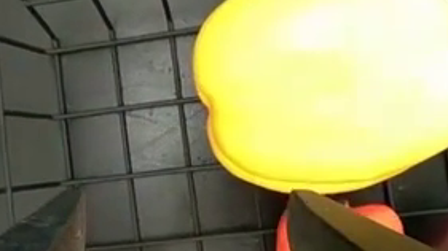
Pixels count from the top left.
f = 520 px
> The point at (365, 245) nearer to the lens than the point at (227, 81)? Answer yes or no.
yes
> Would you say the point at (46, 27) is behind the point at (425, 64), depth-wise, from the camera's view? Answer yes or no.
yes
> which one closer to camera, the point at (209, 151) or the point at (394, 148)?
point at (394, 148)
> Let me know the depth of the point at (265, 83). I need it in cm. A rough figure will do.
15
